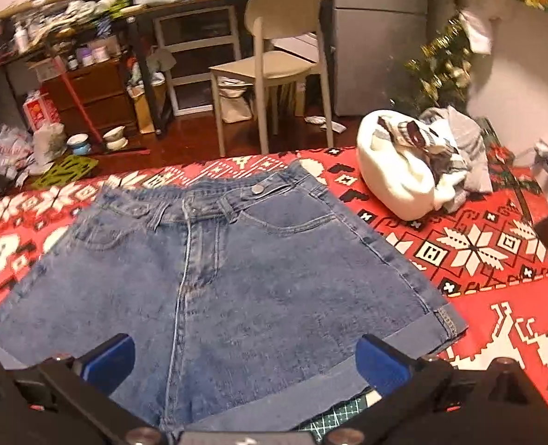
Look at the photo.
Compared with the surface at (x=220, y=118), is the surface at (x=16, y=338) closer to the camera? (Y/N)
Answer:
Y
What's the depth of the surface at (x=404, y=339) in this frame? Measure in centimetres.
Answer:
29.1cm
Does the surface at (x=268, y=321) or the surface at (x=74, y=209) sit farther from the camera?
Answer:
The surface at (x=74, y=209)
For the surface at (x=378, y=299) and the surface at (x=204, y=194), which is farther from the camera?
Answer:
The surface at (x=204, y=194)
